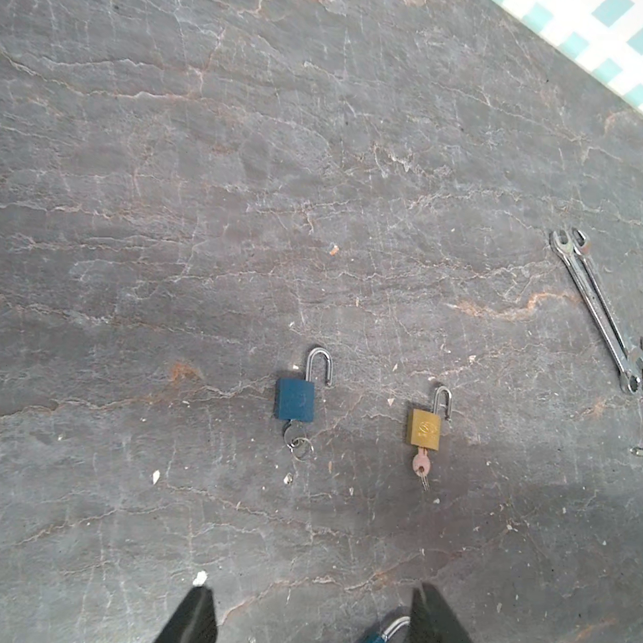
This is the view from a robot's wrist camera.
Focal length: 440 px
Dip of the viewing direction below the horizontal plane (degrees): 60°
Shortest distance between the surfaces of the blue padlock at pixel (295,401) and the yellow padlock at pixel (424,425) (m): 0.068 metres
